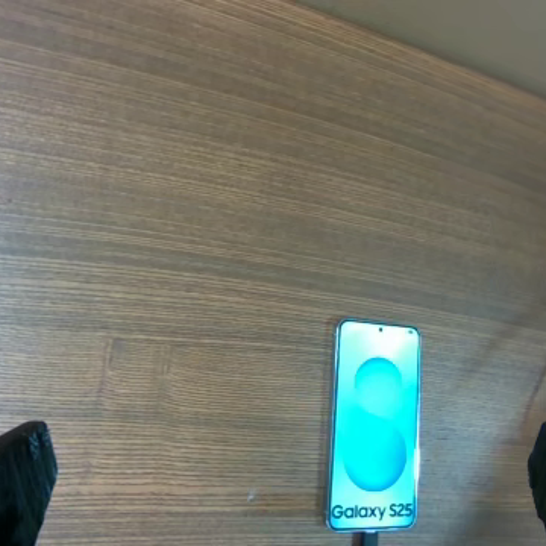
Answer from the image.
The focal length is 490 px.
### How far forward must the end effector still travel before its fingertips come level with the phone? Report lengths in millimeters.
193 mm

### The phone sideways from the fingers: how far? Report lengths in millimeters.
right by 57 mm

